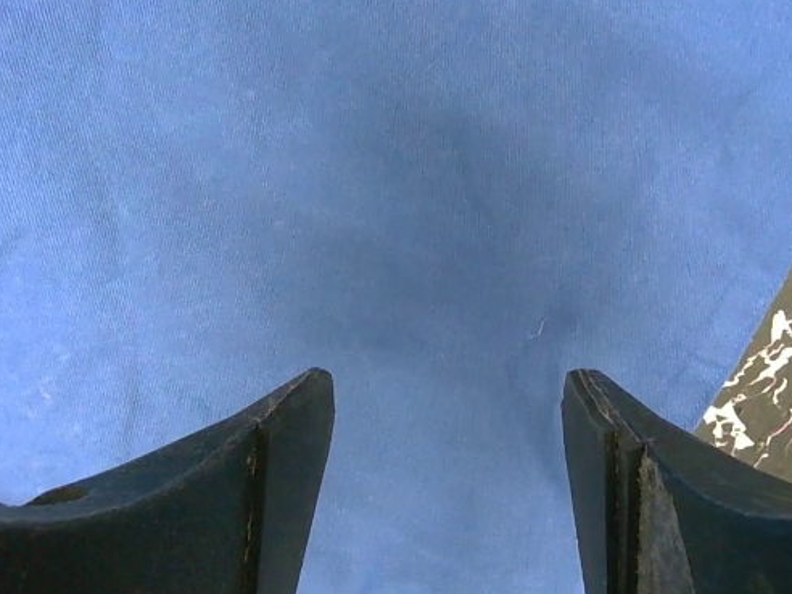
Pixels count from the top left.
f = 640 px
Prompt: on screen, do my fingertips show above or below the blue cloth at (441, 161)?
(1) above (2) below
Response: 2

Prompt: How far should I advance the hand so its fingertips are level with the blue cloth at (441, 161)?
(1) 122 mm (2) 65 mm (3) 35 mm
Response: 2

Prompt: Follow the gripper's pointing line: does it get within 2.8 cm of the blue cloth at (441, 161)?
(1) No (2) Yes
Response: 2

